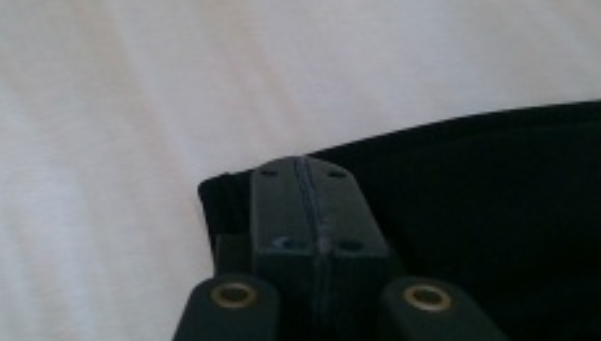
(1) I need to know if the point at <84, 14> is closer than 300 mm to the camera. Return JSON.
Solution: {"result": true}
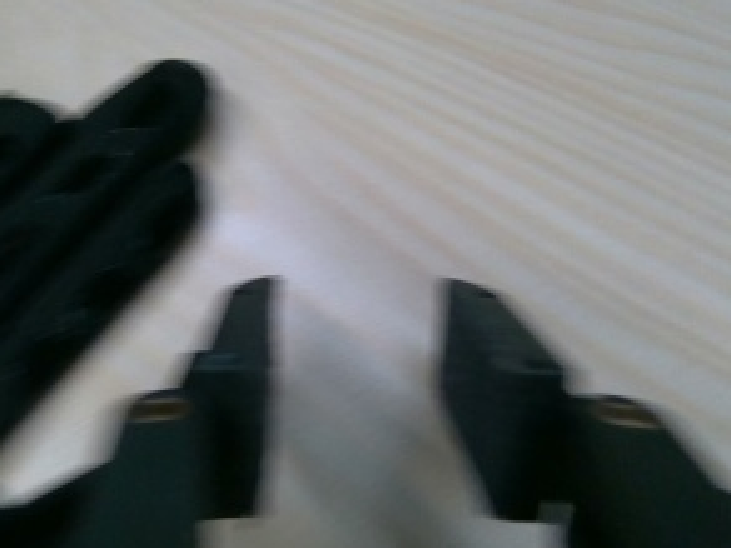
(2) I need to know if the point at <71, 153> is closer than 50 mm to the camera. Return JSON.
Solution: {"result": false}
